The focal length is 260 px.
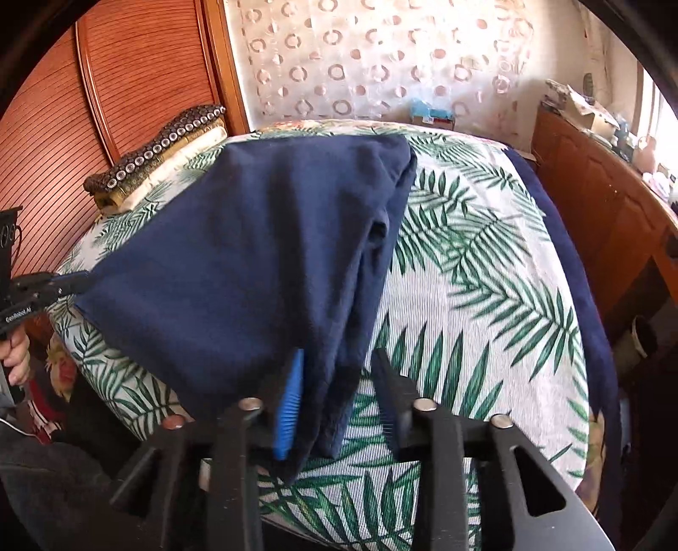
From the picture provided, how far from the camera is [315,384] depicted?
139mm

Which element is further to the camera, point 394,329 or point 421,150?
point 421,150

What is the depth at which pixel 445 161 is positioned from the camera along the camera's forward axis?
0.309 meters

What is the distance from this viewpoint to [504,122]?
1365 millimetres

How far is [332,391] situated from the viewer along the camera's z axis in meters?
0.143

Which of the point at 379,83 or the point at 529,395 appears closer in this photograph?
the point at 529,395

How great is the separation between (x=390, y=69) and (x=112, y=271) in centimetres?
206.1

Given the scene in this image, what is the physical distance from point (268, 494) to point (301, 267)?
144 millimetres

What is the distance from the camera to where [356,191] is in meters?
0.233

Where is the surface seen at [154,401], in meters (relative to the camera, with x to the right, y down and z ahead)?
(-0.129, 0.075, 0.148)

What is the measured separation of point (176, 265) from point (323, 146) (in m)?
0.210

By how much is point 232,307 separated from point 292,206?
9.8 centimetres

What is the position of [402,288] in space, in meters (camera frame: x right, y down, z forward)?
(0.047, -0.004, 0.187)

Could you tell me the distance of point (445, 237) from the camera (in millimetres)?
217

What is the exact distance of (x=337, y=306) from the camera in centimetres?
16.6

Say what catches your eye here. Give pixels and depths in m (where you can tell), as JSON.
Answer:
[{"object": "garment", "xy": [254, 254], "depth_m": 0.199}, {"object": "wooden wardrobe", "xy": [126, 106]}]

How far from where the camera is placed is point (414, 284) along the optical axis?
188 millimetres

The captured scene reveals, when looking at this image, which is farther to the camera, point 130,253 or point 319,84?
point 319,84
